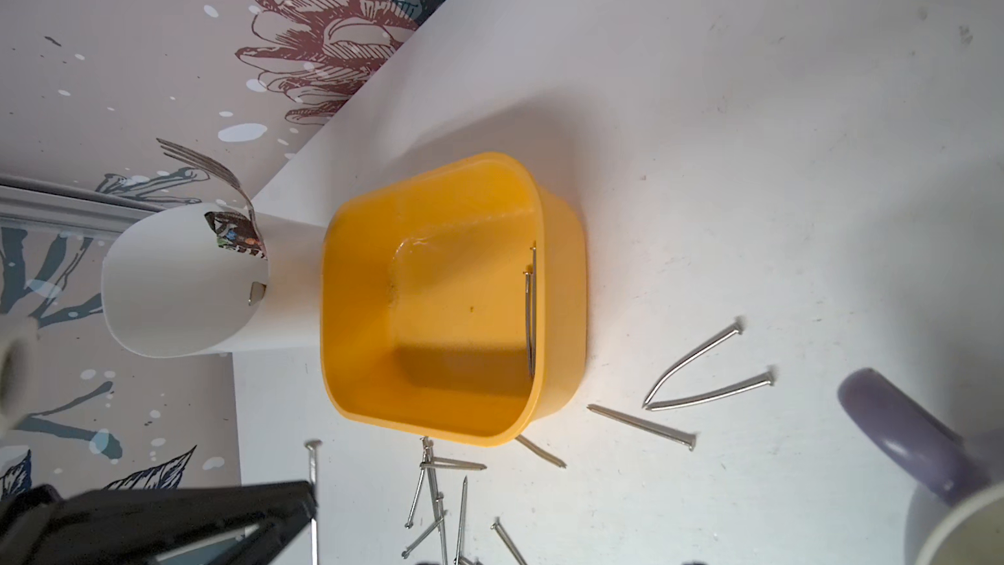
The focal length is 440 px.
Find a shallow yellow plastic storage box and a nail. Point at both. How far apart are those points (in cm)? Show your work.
Shallow yellow plastic storage box: pixel (429, 245), depth ≈ 38.6 cm
Nail: pixel (649, 426), depth ≈ 27.0 cm
Difference across the image ≈ 21.2 cm
Depth difference = 38.6 − 27.0 = 11.6 cm
Distance = √(difference across the image² + depth difference²) = √(21.2² + 11.6²) = 24.2 cm
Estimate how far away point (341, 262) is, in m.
0.378
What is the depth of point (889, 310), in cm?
20.2
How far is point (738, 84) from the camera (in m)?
0.240
